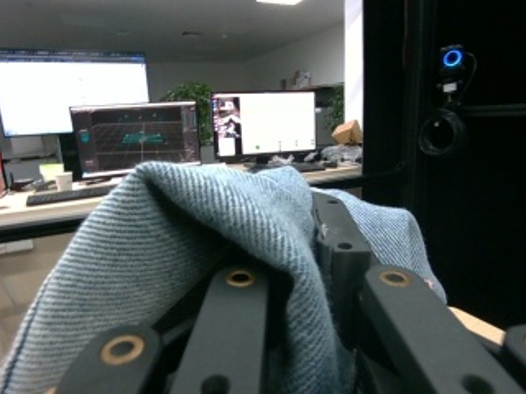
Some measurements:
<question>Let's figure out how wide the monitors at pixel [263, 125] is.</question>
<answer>34 cm</answer>
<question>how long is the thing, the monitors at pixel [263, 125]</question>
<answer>58 cm</answer>
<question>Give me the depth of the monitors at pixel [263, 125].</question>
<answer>199 cm</answer>
